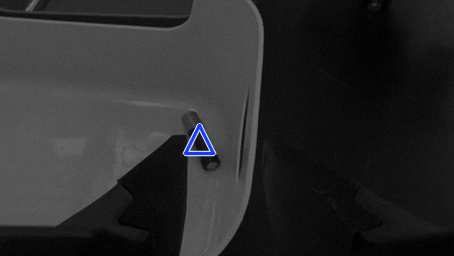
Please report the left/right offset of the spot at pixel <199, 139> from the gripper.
4 mm to the left
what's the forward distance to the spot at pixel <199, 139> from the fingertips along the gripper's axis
about 170 mm
